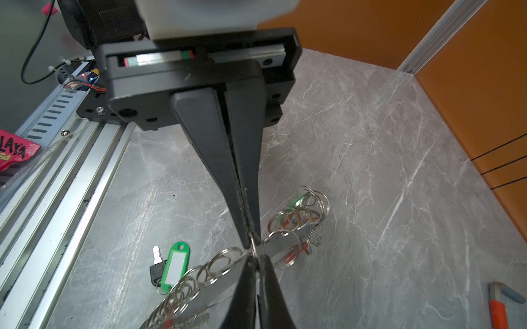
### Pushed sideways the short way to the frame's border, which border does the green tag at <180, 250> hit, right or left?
Left.

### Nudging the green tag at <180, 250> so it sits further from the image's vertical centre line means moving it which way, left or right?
Left.

